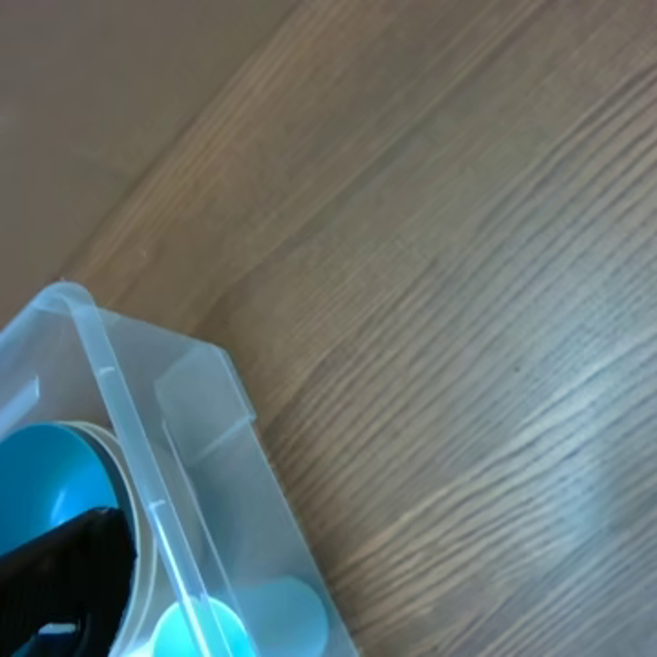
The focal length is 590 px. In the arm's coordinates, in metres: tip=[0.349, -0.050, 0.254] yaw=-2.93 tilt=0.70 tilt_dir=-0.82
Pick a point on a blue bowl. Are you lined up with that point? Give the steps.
Blue bowl: pixel (46, 475)
Where the gripper would land if lowered vertically: (593, 456)
Gap right in the image ~ -0.380 m
Gap up in the image ~ -0.023 m
Image right, in the arm's axes = (cos(yaw), sin(yaw)) = (cos(-2.93), sin(-2.93)) = (-0.978, -0.210)
Image up, in the arm's axes = (-sin(yaw), cos(yaw)) = (0.210, -0.978)
Move = gap right * image right + gap up * image up = -0.380 * (-0.978, -0.210) + (-0.023) * (0.210, -0.978) = (0.367, 0.102) m
Goal = tip + move = (0.349, -0.050) + (0.367, 0.102) = (0.716, 0.052) m
Distance to move = sqrt(0.367**2 + 0.102**2) = 0.381 m
Lined up (within 0.02 m)? 0.381 >= 0.02, so no
